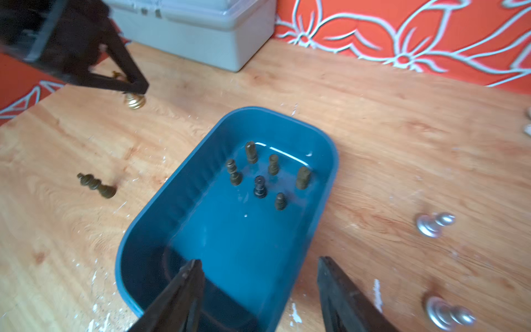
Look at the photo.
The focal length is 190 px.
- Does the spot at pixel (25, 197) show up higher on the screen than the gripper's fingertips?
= yes
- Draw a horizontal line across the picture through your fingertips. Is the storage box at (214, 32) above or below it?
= above
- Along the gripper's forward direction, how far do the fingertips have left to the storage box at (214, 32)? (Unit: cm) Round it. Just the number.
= 37
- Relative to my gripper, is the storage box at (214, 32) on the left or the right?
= left
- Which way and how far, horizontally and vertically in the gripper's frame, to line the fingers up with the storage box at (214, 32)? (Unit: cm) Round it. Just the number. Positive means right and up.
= (-9, 14)
